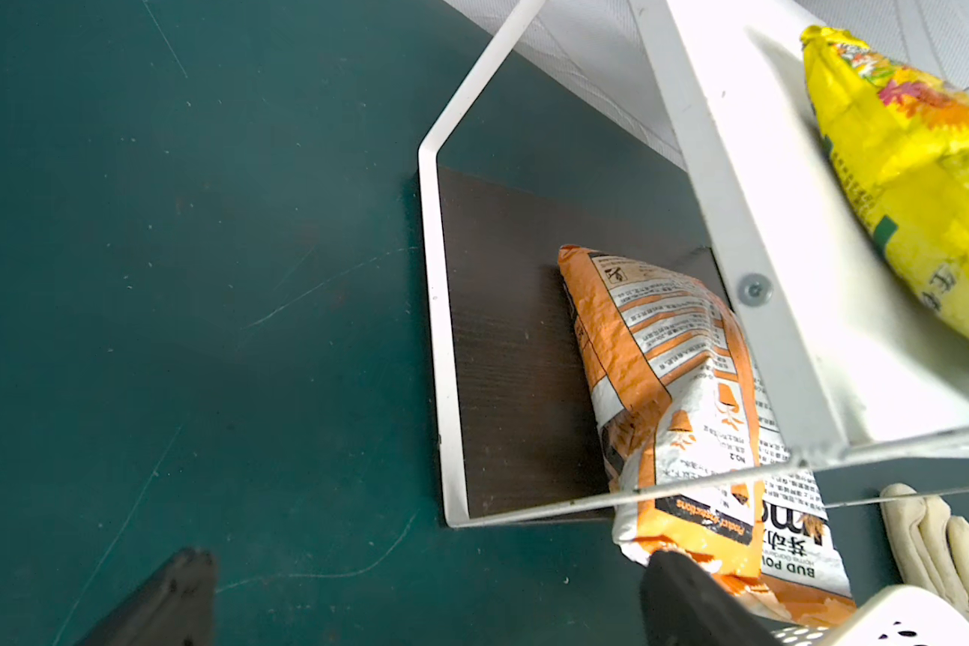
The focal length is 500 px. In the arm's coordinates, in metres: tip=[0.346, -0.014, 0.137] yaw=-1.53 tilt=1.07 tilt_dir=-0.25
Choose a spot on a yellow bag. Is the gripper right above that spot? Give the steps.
Yellow bag: at (965, 201)
Where the gripper would land: (276, 595)
Offset right in the image ≈ 0.117 m
Offset up in the image ≈ 0.079 m
Image right, in the arm's axes = (cos(yaw), sin(yaw)) = (cos(-1.53), sin(-1.53)) = (0.041, -0.999)
Image up, in the arm's axes = (-sin(yaw), cos(yaw)) = (0.999, 0.041)
Move = offset right × image right + offset up × image up = 0.117 × (0.041, -0.999) + 0.079 × (0.999, 0.041) = (0.084, -0.114) m
Goal = tip + move = (0.346, -0.014) + (0.084, -0.114) = (0.430, -0.128) m
Length of the move = √(0.084² + (-0.114)²) = 0.142 m
Lined up (within 0.02 m)? 0.142 ≥ 0.02, so no
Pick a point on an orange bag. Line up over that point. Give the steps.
Orange bag: at (669, 390)
Where the gripper would land: (276, 595)
Offset right in the image ≈ 0.166 m
Offset up in the image ≈ 0.083 m
Image right, in the arm's axes = (cos(yaw), sin(yaw)) = (cos(-1.53), sin(-1.53)) = (0.041, -0.999)
Image up, in the arm's axes = (-sin(yaw), cos(yaw)) = (0.999, 0.041)
Move = offset right × image right + offset up × image up = 0.166 × (0.041, -0.999) + 0.083 × (0.999, 0.041) = (0.090, -0.162) m
Goal = tip + move = (0.346, -0.014) + (0.090, -0.162) = (0.436, -0.176) m
Length of the move = √(0.090² + (-0.162)²) = 0.185 m
Lined up before moving (within 0.02 m)? 0.185 ≥ 0.02, so no
